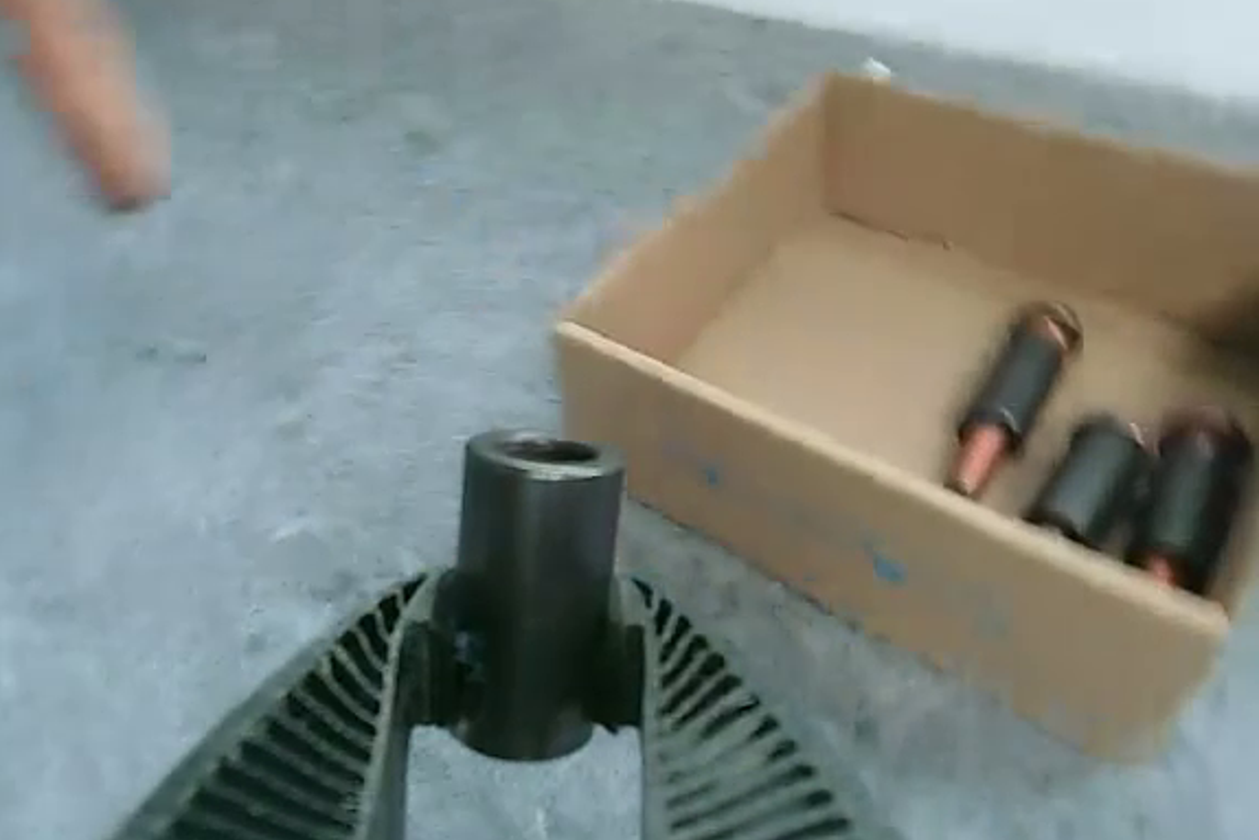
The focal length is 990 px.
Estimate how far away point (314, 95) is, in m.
0.45
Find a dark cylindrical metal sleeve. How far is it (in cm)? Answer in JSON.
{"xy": [540, 514], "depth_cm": 11.3}
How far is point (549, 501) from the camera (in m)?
0.11
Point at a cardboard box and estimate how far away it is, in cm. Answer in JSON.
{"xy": [779, 356], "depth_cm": 30.4}
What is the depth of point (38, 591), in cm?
26.3
